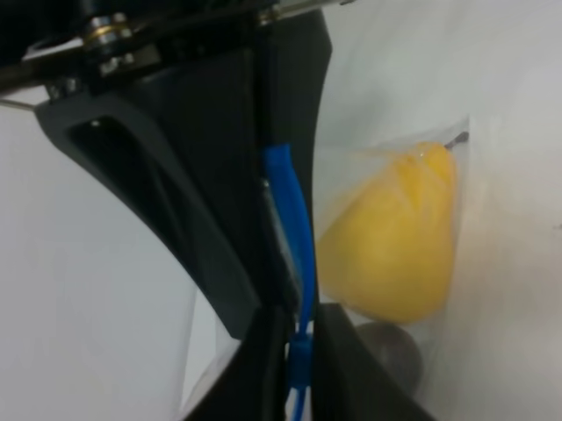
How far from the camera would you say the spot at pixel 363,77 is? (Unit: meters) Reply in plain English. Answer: In this image, the depth of the spot at pixel 363,77 is roughly 0.347 m.
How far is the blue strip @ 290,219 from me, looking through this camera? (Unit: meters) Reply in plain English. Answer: The blue strip @ 290,219 sits 0.118 m from the camera.
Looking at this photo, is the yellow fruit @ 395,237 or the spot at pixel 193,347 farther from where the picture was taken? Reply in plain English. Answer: Seen from the camera, of the yellow fruit @ 395,237 and the spot at pixel 193,347 the further one is the spot at pixel 193,347.
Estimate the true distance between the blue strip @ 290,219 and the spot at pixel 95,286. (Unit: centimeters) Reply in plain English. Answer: The segment joining the blue strip @ 290,219 and the spot at pixel 95,286 has a length of 39.1 cm.
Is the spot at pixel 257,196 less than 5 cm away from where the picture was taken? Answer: No.
